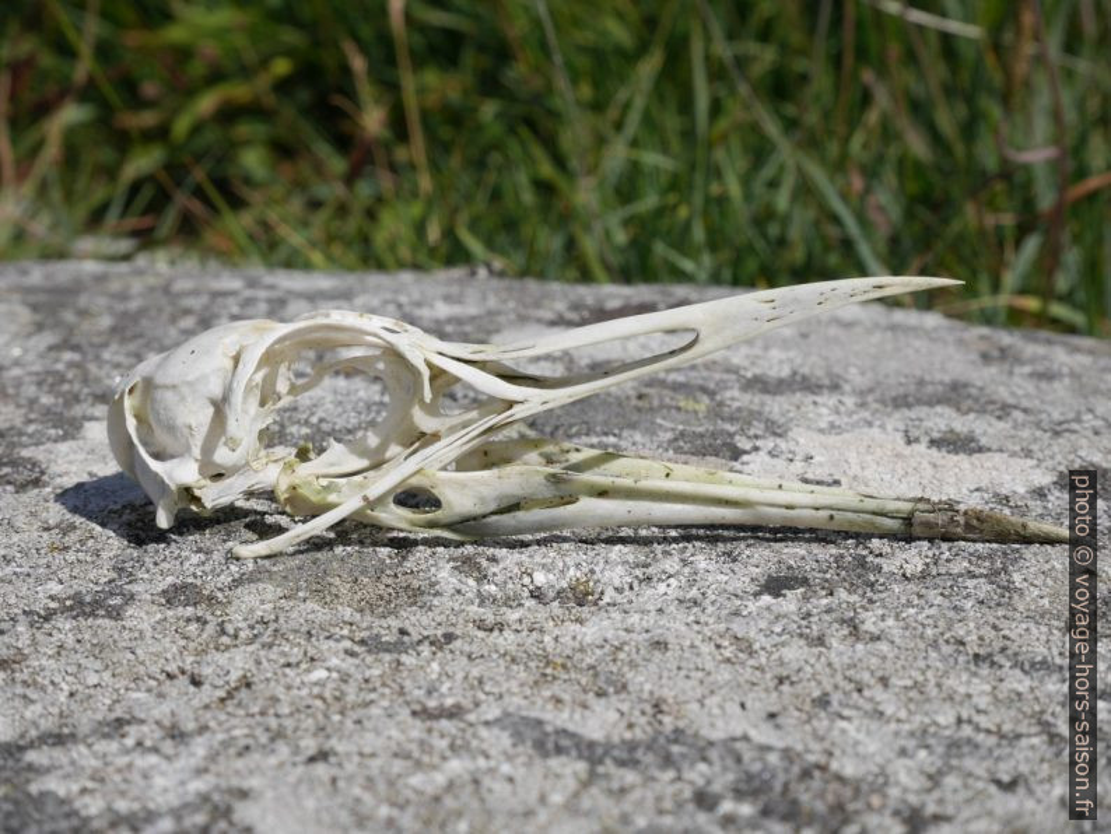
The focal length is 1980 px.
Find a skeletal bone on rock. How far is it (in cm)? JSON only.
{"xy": [458, 452], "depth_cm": 26.5}
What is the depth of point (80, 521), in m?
0.280
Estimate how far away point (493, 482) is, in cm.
26.6
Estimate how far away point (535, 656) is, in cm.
24.1
